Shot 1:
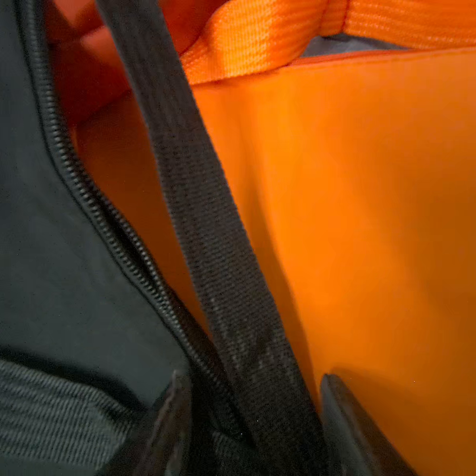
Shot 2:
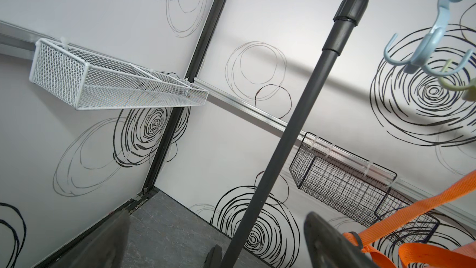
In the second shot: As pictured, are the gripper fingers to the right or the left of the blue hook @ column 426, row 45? left
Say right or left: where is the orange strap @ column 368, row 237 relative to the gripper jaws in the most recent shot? right
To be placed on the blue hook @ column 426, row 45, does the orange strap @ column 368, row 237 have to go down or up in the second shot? up
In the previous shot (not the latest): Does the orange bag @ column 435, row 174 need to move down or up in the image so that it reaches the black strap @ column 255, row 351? down
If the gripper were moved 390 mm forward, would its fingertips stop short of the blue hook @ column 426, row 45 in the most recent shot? no
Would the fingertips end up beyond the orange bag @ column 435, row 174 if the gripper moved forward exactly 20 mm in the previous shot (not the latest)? no
